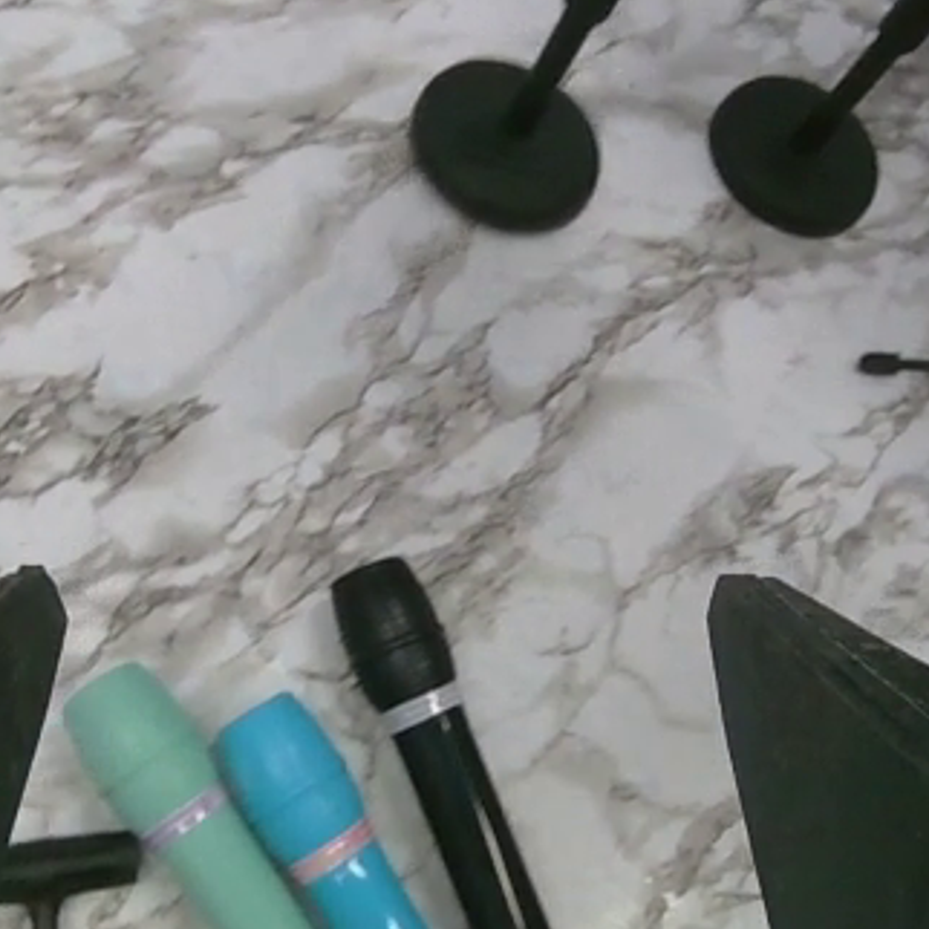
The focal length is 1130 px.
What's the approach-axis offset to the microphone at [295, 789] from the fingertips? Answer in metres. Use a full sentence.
Along the gripper's pointing direction, the microphone at [295, 789] lies ahead of the fingertips by 0.105 metres.

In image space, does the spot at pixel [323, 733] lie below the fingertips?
Yes.

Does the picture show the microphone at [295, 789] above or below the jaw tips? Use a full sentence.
The microphone at [295, 789] appears below the jaw tips in the picture.

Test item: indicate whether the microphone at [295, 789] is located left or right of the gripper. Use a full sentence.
The microphone at [295, 789] lies to the gripper's left.

